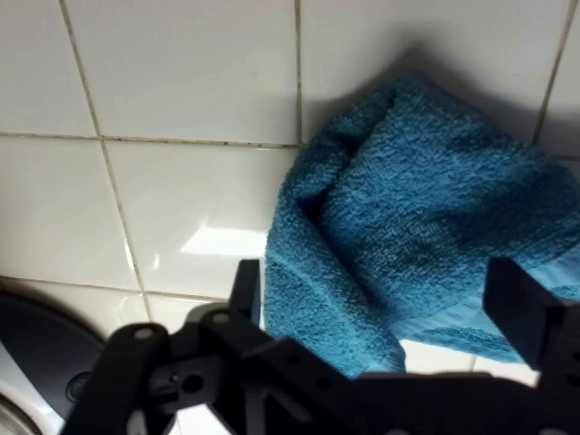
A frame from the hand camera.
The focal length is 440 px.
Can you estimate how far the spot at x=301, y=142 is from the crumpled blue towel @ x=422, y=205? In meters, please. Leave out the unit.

0.067

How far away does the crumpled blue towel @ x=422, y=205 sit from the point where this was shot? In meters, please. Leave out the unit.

0.207

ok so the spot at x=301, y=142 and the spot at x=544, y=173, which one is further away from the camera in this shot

spot at x=301, y=142

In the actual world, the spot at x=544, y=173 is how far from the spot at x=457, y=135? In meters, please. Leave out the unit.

0.041

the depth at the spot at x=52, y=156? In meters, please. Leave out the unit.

0.258

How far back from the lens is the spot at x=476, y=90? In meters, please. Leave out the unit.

0.197

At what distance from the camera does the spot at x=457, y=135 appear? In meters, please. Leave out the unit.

0.188

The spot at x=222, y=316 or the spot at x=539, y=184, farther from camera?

spot at x=539, y=184

